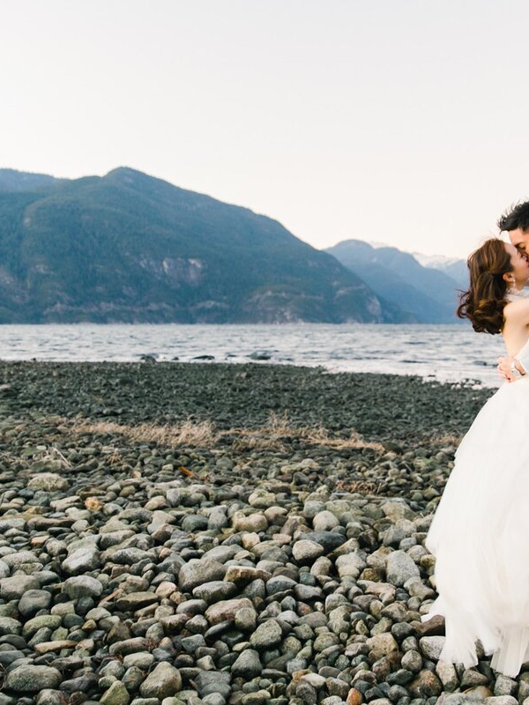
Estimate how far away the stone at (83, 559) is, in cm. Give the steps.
Edge pixels: (62, 569), (99, 551)
Physical size ≈ 36.6 cm
Size in the image = √((99 - 62)² + (569 - 551)²) = 41 px
Focal length ≈ 600 px
Depth = focal length × physical size / size in the image = 600 × 36.6 / 41 = 535.6 cm
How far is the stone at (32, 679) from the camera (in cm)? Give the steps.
Edge pixels: (4, 680), (62, 677)
Physical size ≈ 35.0 cm
Size in the image = √((62 - 4)² + (680 - 677)²) = 58 px
Depth = focal length × physical size / size in the image = 600 × 35.0 / 58 = 362.1 cm
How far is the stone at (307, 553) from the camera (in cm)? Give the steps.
Edge pixels: (291, 551), (324, 551)
Physical size ≈ 31.0 cm
Size in the image = 324 - 291 = 33 px
Depth = focal length × physical size / size in the image = 600 × 31.0 / 33 = 563.6 cm
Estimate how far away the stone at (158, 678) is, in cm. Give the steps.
Edge pixels: (139, 687), (181, 687)
Physical size ≈ 25.8 cm
Size in the image = 181 - 139 = 42 px
Depth = focal length × physical size / size in the image = 600 × 25.8 / 42 = 368.6 cm
